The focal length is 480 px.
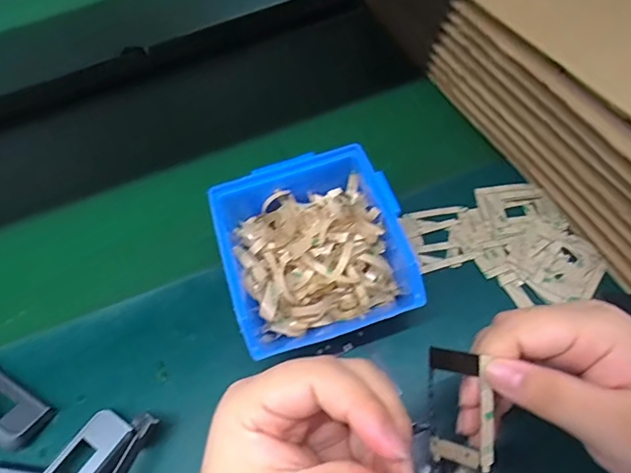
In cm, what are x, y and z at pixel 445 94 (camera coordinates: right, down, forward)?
(13.0, -14.2, 48.6)

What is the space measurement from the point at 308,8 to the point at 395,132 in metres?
0.277

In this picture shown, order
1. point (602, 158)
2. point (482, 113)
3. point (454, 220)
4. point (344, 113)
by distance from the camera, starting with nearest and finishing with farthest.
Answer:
point (602, 158)
point (454, 220)
point (482, 113)
point (344, 113)

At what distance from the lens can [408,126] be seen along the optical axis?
0.517 meters

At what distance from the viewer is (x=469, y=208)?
40.0cm

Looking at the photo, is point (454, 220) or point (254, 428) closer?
point (254, 428)

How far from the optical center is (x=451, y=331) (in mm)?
348

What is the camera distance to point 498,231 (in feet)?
1.250

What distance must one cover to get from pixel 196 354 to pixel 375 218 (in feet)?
0.551

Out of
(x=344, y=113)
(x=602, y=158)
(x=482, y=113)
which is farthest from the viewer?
(x=344, y=113)

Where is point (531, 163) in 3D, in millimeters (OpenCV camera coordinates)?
(177, -60, 394)

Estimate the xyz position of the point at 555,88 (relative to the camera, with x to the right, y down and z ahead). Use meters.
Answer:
(0.169, -0.104, 0.340)

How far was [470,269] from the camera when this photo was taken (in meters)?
0.370

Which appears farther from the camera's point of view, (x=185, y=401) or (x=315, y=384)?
(x=185, y=401)

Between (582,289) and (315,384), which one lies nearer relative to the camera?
(315,384)

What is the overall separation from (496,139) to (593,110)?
111 millimetres

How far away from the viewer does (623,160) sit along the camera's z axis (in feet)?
0.992

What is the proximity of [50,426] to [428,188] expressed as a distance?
0.370 m

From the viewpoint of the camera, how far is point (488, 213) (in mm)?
393

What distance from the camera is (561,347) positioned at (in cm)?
21.4

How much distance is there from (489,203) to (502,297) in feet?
0.278

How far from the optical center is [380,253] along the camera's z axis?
14.15 inches

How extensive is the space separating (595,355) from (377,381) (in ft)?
0.325
